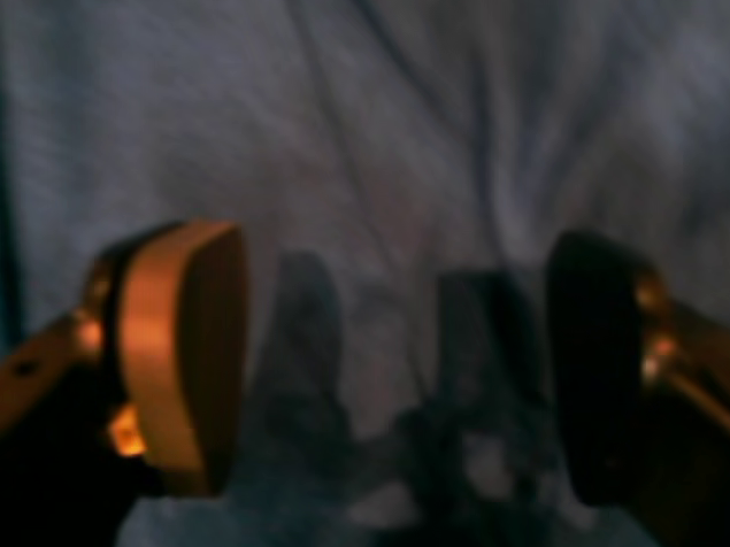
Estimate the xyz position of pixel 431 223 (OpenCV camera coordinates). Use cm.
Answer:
(1.6, -1.2, 15.5)

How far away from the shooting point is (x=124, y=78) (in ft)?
0.536

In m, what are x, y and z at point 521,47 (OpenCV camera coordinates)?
(0.036, -0.051, 0.146)

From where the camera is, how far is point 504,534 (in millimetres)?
162

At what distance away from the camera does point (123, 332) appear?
8.1 centimetres

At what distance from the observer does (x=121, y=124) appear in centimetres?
16.5

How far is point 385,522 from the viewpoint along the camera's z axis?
168 millimetres

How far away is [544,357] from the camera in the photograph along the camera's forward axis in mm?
154

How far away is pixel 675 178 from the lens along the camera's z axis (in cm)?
14.3

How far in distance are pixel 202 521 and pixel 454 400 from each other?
0.268 feet

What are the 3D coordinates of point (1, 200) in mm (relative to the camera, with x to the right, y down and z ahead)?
(-97, -19, 174)

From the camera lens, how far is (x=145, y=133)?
0.540 ft

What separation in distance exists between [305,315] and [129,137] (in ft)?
0.207

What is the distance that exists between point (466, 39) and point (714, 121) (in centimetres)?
5.8

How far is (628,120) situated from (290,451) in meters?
0.118

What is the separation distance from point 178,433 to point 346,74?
99 millimetres

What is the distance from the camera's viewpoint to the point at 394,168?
0.508ft

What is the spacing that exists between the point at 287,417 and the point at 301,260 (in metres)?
0.043
